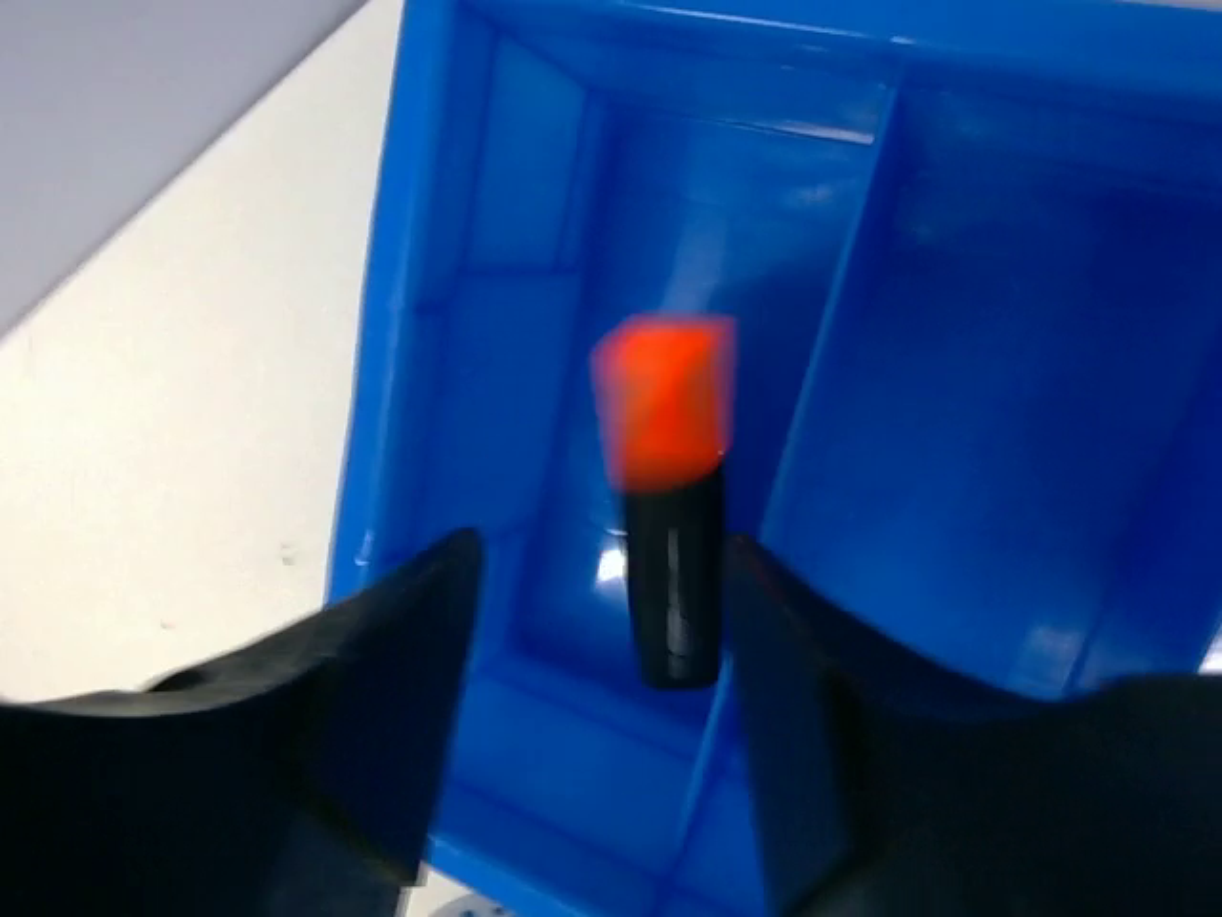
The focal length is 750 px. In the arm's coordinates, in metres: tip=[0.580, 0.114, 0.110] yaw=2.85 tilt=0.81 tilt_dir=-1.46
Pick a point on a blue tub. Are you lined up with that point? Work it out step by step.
Blue tub: at (948, 209)
Spot straight below the gripper: (632, 529)
Gap right in the image ≈ 0.060 m
Gap up in the image ≈ 0.073 m
Image right, in the arm's axes = (cos(yaw), sin(yaw)) = (cos(2.85), sin(2.85)) = (-0.958, 0.287)
Image up, in the arm's axes = (-sin(yaw), cos(yaw)) = (-0.287, -0.958)
Move = gap right × image right + gap up × image up = 0.060 × (-0.958, 0.287) + 0.073 × (-0.287, -0.958) = (-0.078, -0.053) m
Goal = tip + move = (0.580, 0.114) + (-0.078, -0.053) = (0.502, 0.061) m
Distance to move = √((-0.078)² + (-0.053)²) = 0.094 m
Lined up (within 0.02 m)? 0.094 ≥ 0.02, so no
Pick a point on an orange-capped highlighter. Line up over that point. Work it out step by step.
Orange-capped highlighter: at (663, 367)
Spot straight below the gripper: (632, 529)
Gap right in the image ≈ 0.007 m
Gap up in the image ≈ 0.036 m
Image right, in the arm's axes = (cos(yaw), sin(yaw)) = (cos(2.85), sin(2.85)) = (-0.958, 0.287)
Image up, in the arm's axes = (-sin(yaw), cos(yaw)) = (-0.287, -0.958)
Move = gap right × image right + gap up × image up = 0.007 × (-0.958, 0.287) + 0.036 × (-0.287, -0.958) = (-0.017, -0.032) m
Goal = tip + move = (0.580, 0.114) + (-0.017, -0.032) = (0.563, 0.082) m
Distance to move = √((-0.017)² + (-0.032)²) = 0.036 m
Lined up before moving (within 0.02 m)? 0.036 ≥ 0.02, so no
